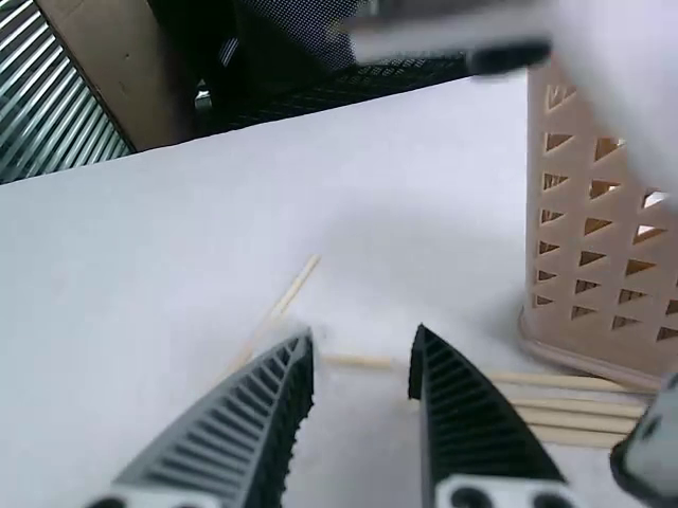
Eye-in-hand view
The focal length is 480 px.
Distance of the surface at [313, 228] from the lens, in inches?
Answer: 12 in, roughly.
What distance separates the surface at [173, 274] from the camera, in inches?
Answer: The camera is 12 in from the surface at [173, 274].
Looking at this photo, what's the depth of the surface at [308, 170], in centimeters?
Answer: It's roughly 34 cm from the lens.
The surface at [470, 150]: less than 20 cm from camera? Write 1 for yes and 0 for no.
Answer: 0
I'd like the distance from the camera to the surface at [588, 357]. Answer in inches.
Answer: It's roughly 8 in from the lens.
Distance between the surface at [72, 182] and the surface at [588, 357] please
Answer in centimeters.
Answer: About 39 cm apart.
